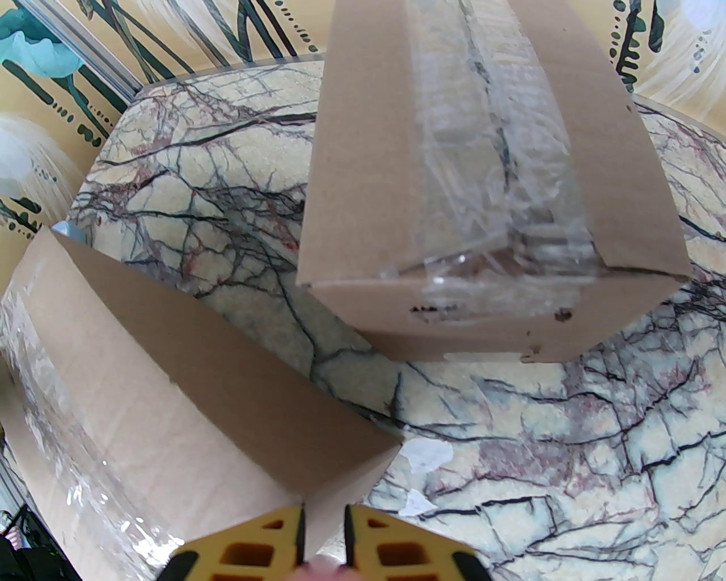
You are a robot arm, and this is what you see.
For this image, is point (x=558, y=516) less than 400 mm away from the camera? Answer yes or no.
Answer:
yes
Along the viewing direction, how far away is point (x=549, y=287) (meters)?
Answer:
0.091 m
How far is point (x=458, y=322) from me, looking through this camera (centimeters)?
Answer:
13.8 cm
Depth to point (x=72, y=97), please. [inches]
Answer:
19.3 in
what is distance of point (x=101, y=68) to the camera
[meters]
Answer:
0.504 m
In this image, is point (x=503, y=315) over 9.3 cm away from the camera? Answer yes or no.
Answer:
yes
